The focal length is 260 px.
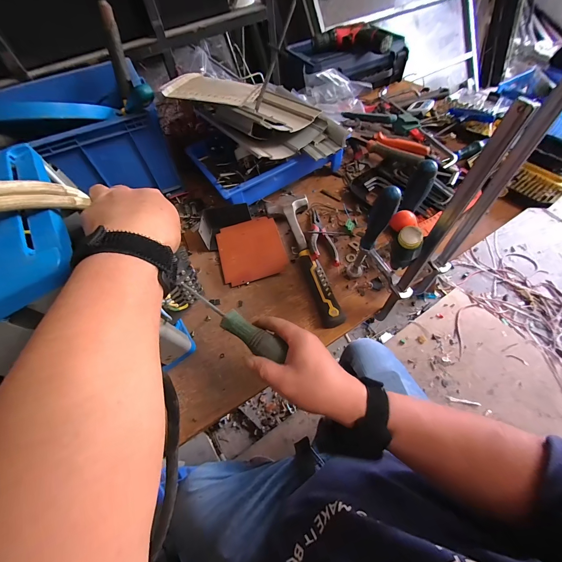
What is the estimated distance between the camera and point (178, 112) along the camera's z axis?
23.60 inches

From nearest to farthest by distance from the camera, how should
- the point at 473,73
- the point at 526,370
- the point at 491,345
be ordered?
the point at 526,370 < the point at 491,345 < the point at 473,73

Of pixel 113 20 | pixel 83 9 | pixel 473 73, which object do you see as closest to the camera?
pixel 113 20

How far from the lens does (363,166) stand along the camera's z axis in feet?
2.067

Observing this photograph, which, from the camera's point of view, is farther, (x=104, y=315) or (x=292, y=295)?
(x=292, y=295)

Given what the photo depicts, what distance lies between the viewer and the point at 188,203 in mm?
598

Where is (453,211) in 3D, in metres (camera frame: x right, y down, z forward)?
(0.171, -0.069, 0.261)

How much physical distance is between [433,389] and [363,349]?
52.9 cm

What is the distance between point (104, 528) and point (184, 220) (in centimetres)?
56.3

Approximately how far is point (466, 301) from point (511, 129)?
1.137 meters

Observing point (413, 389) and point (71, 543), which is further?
point (413, 389)

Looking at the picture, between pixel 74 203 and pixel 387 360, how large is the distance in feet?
2.007

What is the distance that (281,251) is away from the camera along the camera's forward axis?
516mm

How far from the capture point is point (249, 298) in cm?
48.0

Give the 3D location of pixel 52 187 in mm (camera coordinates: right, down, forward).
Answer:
(-219, -90, 252)

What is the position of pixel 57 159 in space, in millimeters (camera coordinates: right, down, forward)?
(-409, -223, 481)

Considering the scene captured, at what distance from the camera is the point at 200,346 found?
0.435 m

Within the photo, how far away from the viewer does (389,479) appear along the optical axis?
288mm

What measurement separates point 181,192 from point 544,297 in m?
1.443

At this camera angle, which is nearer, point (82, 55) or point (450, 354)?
point (82, 55)

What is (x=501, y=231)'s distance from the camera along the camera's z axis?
1.346 meters

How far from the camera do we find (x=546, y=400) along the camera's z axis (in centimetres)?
85.8

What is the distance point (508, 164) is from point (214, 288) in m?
0.445
